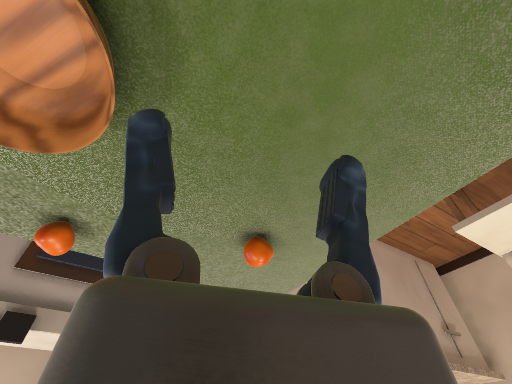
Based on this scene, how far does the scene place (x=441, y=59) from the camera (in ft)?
1.323

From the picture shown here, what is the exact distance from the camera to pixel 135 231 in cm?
7.0

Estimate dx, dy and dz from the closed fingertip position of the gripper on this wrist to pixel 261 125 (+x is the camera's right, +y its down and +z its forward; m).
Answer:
(0.012, -0.106, 0.362)

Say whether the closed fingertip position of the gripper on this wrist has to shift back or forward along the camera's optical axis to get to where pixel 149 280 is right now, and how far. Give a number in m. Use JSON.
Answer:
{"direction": "back", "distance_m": 0.074}

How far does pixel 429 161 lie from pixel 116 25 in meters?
0.619

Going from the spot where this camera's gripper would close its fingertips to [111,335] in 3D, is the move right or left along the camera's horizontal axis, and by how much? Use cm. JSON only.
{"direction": "left", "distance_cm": 2.0}

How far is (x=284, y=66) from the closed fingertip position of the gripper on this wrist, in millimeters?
342

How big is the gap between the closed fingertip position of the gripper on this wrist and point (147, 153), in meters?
0.048

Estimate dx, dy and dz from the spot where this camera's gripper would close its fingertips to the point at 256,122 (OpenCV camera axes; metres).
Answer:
(0.002, -0.110, 0.358)

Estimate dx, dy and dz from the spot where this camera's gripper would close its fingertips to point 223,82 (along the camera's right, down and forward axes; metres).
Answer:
(-0.052, -0.162, 0.304)

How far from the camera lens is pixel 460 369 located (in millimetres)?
1553

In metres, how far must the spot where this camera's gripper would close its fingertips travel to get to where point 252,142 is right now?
0.397

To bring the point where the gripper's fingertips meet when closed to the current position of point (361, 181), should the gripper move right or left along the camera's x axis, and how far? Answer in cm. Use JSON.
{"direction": "right", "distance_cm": 4.8}

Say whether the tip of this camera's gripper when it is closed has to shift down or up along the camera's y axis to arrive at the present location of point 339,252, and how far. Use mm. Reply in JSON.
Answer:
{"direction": "down", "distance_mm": 39}

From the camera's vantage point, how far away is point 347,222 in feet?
0.311

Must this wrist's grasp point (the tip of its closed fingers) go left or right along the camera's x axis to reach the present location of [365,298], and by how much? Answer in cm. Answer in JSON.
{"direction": "right", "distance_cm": 3.2}

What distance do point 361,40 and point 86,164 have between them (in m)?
0.565

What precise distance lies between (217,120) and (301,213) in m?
0.328

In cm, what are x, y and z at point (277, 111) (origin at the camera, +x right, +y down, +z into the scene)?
(3.9, -14.4, 46.4)

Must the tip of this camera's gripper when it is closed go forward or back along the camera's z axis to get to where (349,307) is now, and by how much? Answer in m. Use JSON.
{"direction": "back", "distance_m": 0.068}
